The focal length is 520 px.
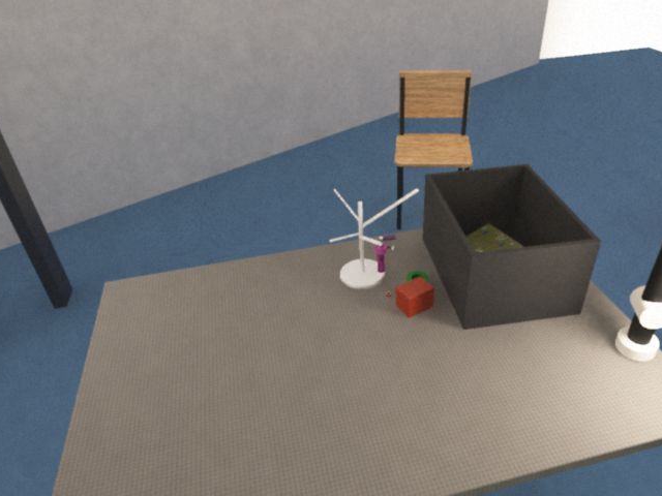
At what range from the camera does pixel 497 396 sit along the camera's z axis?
3.513 feet

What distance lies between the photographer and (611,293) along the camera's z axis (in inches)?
100.96

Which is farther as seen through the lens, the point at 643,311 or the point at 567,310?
the point at 567,310

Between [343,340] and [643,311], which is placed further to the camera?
[343,340]

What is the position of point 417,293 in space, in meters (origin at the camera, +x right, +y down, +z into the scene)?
(0.214, 0.113, 1.261)

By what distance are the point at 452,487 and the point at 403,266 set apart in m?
0.66

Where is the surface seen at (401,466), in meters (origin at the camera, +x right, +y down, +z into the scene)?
(0.134, 0.409, 0.959)

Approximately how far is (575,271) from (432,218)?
0.40m

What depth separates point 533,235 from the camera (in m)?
1.44

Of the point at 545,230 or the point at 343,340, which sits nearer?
the point at 343,340

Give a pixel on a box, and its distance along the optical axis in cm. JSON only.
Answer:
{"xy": [415, 297], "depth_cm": 125.5}

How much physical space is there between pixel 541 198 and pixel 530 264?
1.001 feet

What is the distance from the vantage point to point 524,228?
58.70 inches

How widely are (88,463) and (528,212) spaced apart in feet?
4.05

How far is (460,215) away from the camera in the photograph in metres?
1.51

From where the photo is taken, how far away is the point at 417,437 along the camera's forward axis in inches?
39.61

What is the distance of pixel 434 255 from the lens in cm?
143.5

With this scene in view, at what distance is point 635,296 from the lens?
1.09 m
